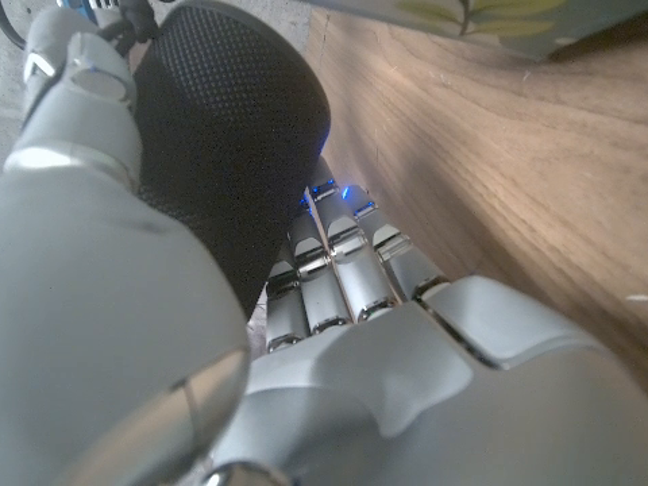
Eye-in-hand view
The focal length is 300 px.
(1) Tell me if the spot at (459, 77) is farther away than the spot at (571, 159).
Solution: Yes.
(2) Tell me if the spot at (278, 88) is farther away than the spot at (365, 366).
Solution: Yes.
(3) Judge whether the spot at (293, 64) lies more than 20 cm away from the camera.
Solution: No.
(4) 22 cm — is the spot at (282, 294) closer than that to the camera?
Solution: Yes.
(5) Quick one: depth of the spot at (234, 216), in cm? Just the number.
Solution: 10.8
(6) I'm wondering how far the spot at (459, 77) is from the spot at (293, 64). I need it in cm. Just the number.
Solution: 12.2
(7) The spot at (365, 366) is how far from the spot at (571, 159), in cm? Just the number.
Solution: 11.0
